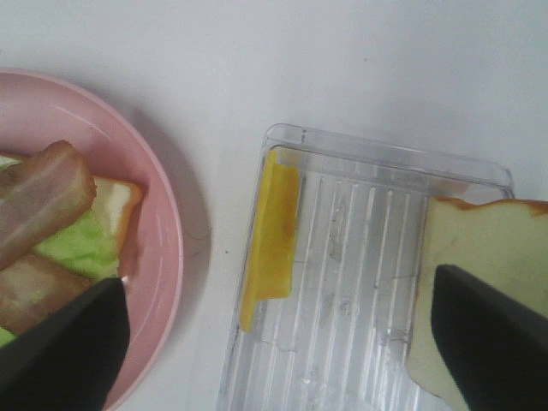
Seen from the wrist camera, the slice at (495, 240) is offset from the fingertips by 10.0 cm right.
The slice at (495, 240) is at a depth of 19.3 cm.
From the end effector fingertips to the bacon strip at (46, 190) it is 16.4 cm.
